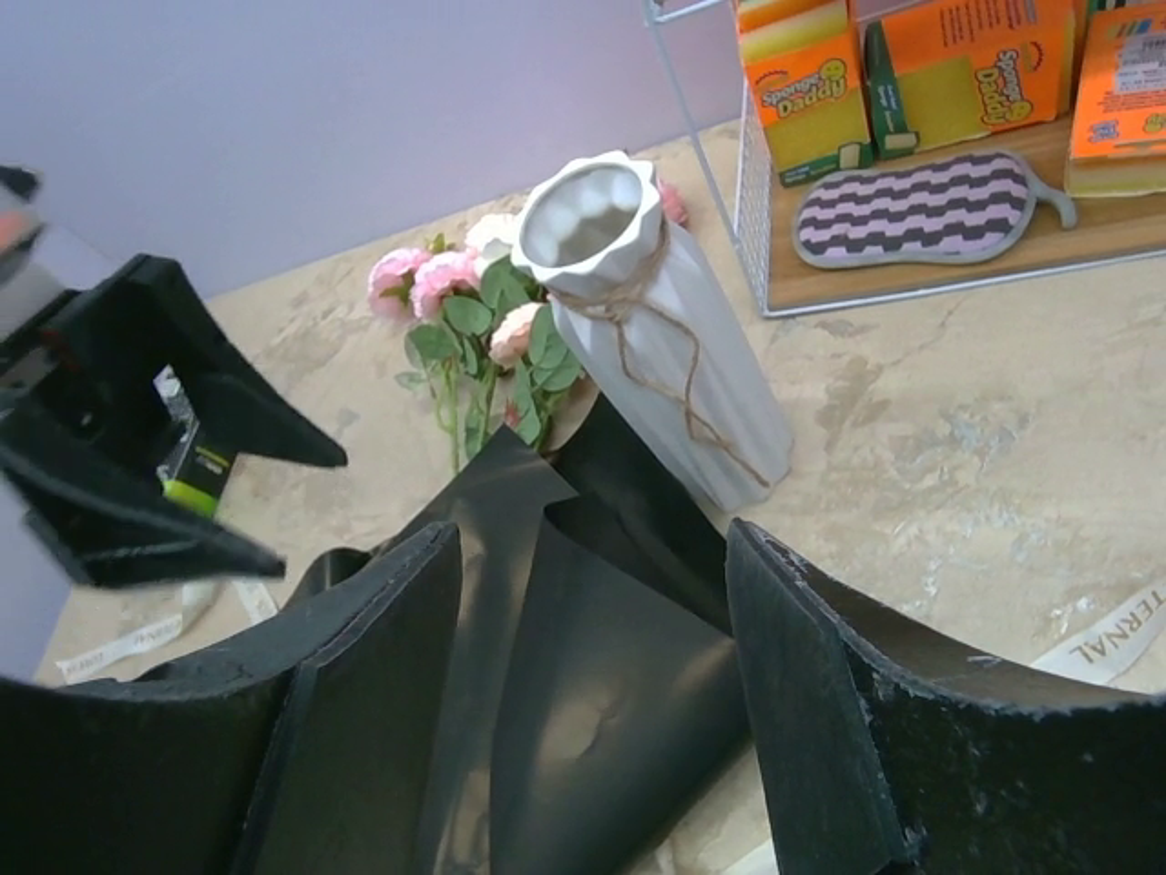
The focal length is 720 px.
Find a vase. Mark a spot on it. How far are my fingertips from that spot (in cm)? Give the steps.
Where the fingertips would meet: pixel (590, 535), depth ≈ 14.9 cm
Vase: pixel (647, 349), depth ≈ 32.5 cm
Ahead = object depth - fingertip depth = 32.5 - 14.9 = 17.6 cm
Right of the fingertips ≈ 2.4 cm
Down from the fingertips ≈ -6.3 cm
Total distance = √(ahead² + right² + down²) = √(17.6² + 2.4² + (-6.3)²) = 18.8 cm
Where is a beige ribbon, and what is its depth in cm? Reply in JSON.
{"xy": [1101, 640], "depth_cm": 34.8}
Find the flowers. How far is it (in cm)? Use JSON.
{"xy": [467, 301], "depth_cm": 60.7}
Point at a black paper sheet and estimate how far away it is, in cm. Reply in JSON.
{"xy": [585, 710], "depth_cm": 38.4}
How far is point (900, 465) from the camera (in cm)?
43.8
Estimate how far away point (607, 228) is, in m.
0.343
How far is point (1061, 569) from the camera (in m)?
0.374
